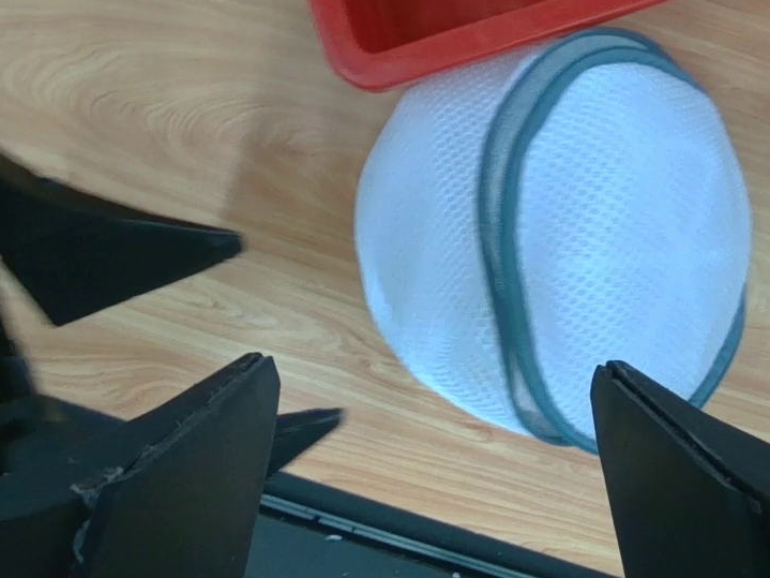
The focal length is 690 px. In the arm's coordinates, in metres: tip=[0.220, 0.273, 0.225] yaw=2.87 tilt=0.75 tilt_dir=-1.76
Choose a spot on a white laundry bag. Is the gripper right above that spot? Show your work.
White laundry bag: pixel (555, 218)
Spot straight below the gripper: (458, 300)
Offset right in the image ≈ 0.033 m
Offset up in the image ≈ 0.030 m
Image right, in the arm's axes = (cos(yaw), sin(yaw)) = (cos(2.87), sin(2.87)) = (-0.963, 0.268)
Image up, in the arm's axes = (-sin(yaw), cos(yaw)) = (-0.268, -0.963)
Move = offset right · image right + offset up · image up = 0.033 · (-0.963, 0.268) + 0.030 · (-0.268, -0.963) = (-0.040, -0.020) m
New position = tip + move = (0.220, 0.273) + (-0.040, -0.020) = (0.180, 0.253) m
Distance to move = √((-0.040)² + (-0.020)²) = 0.045 m
Lined up (within 0.02 m)? 0.045 ≥ 0.02, so no
